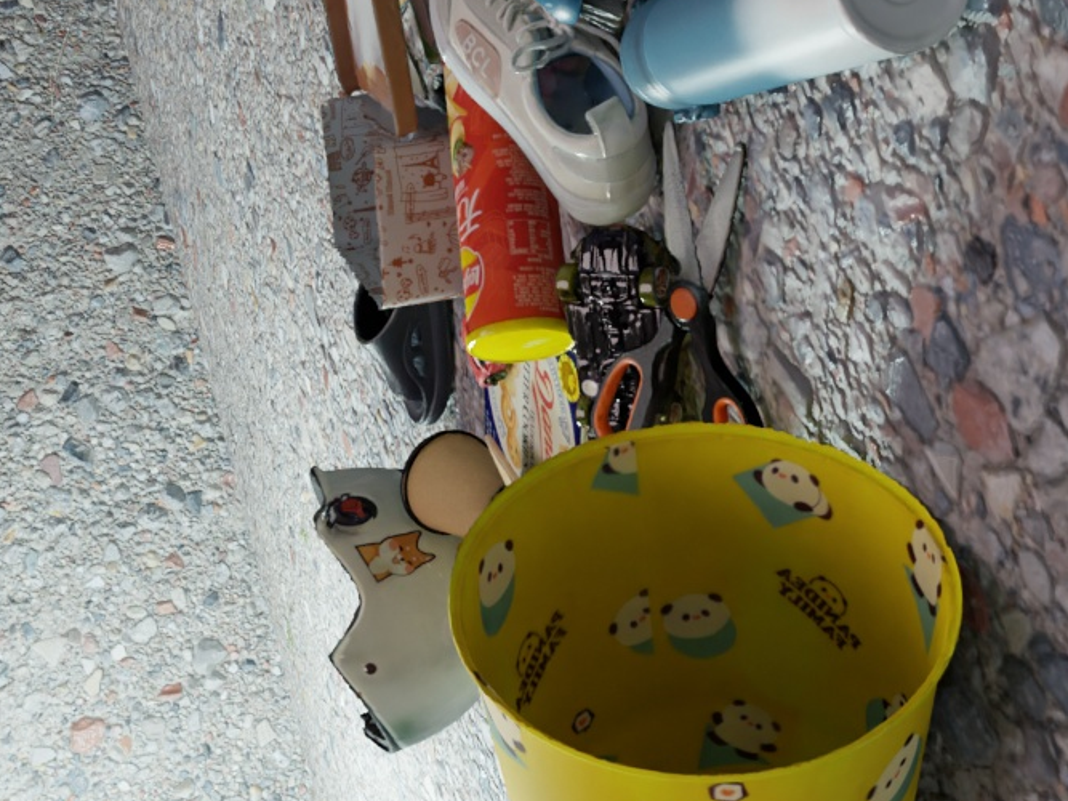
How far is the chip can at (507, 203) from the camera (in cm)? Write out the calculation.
Edges: (450, 70), (475, 363)
Actual span across the line of sight ~ 19.2 cm
Span in pixels = sqrt((475 - 450)**2 + (363 - 70)**2) = 294 px
Focal length ~ 1470 px
Distance = focal length * actual span / span in pixels = 1470 * 19.2 / 294 = 96.0 cm
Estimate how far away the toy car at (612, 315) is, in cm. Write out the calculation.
Edges: (610, 226), (640, 428)
Actual span across the line of sight ~ 12.6 cm
Span in pixels = sqrt((640 - 610)**2 + (428 - 226)**2) = 204 px
Distance = focal length * actual span / span in pixels = 1470 * 12.6 / 204 = 90.8 cm
